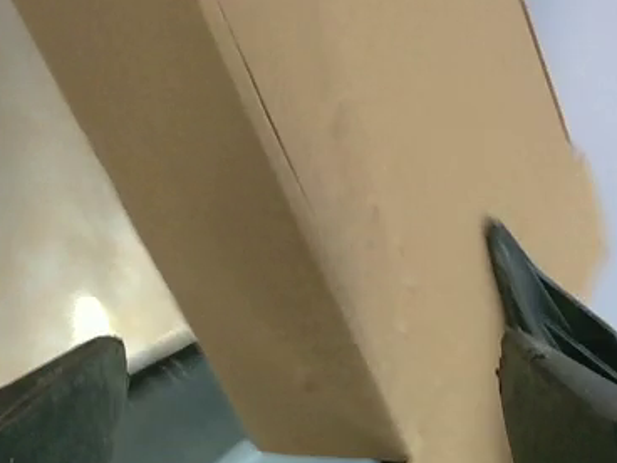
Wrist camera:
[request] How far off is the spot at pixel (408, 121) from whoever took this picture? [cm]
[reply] 21.2
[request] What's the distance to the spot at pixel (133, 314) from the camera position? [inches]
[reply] 14.2
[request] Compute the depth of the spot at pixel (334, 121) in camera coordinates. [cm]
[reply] 17.3
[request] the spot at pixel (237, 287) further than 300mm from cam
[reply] No.
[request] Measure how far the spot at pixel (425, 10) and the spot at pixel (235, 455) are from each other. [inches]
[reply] 15.2
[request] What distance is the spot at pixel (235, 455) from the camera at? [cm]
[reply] 51.2
